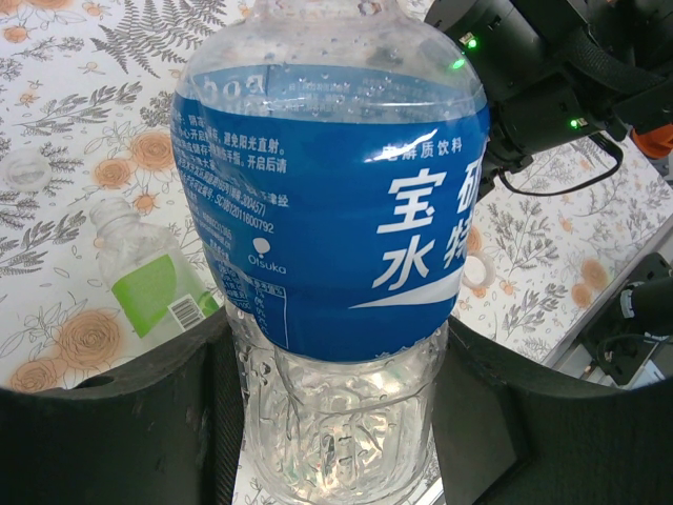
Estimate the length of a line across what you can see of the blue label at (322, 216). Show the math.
Physical size ≈ 5.5 cm
Endpoints: (186, 191), (464, 244)
Size in pixels = √((464 - 186)² + (244 - 191)²) = 283 px
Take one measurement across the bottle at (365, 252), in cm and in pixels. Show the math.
Physical size ≈ 5.2 cm
Endpoints: (205, 252), (465, 252)
Size in pixels = 465 - 205 = 260 px
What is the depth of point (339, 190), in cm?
6.1
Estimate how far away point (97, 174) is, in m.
0.349
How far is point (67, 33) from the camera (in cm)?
38.6
